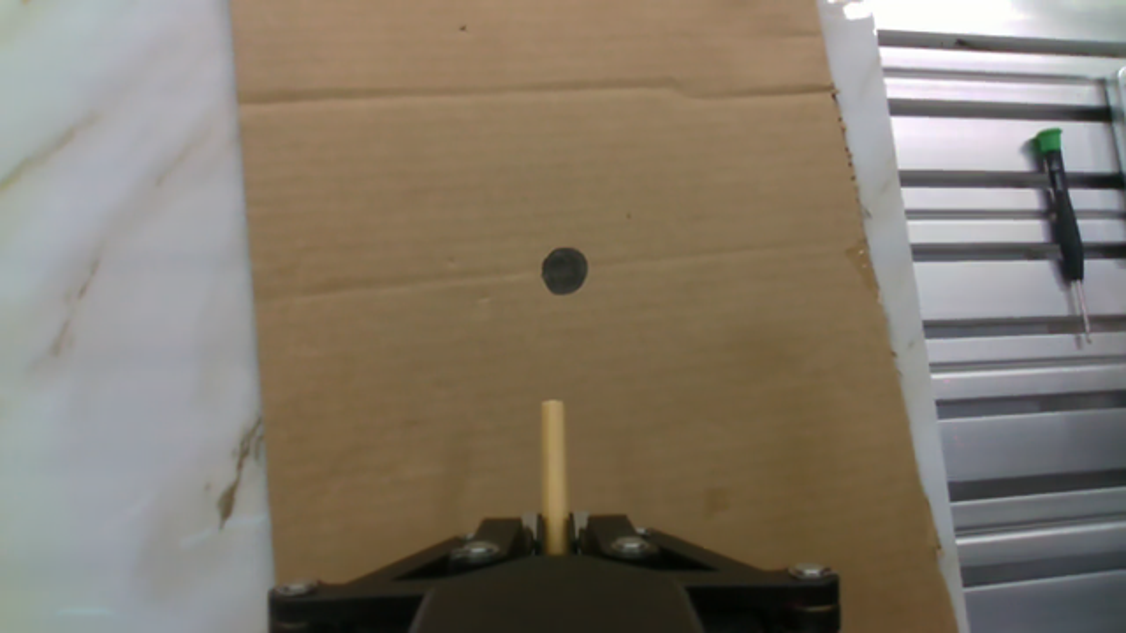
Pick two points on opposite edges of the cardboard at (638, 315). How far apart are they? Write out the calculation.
Real span ≈ 28.8 cm
Opposite edges: (257, 315), (882, 315)
Span in pixels = 882 - 257 = 625 px
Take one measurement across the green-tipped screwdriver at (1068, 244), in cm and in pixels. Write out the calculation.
Real span ≈ 11.4 cm
Opposite edges: (1046, 131), (1088, 342)
Span in pixels = sqrt((1088 - 1046)^2 + (342 - 131)^2) = 215 px
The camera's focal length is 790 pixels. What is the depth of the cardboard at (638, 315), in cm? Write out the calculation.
Distance = focal length * real span / span in pixels = 790 * 28.8 / 625 = 36.4 cm
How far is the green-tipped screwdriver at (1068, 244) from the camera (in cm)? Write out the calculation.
Distance = focal length * real span / span in pixels = 790 * 11.4 / 215 = 41.9 cm
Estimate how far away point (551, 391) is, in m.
0.347
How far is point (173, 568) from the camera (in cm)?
31.0
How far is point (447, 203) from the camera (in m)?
0.356
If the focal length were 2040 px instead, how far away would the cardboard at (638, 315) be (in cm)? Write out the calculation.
Distance = focal length * real span / span in pixels = 2040 * 28.8 / 625 = 94.0 cm
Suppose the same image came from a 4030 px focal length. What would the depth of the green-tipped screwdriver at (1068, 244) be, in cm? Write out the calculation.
Distance = focal length * real span / span in pixels = 4030 * 11.4 / 215 = 213.7 cm
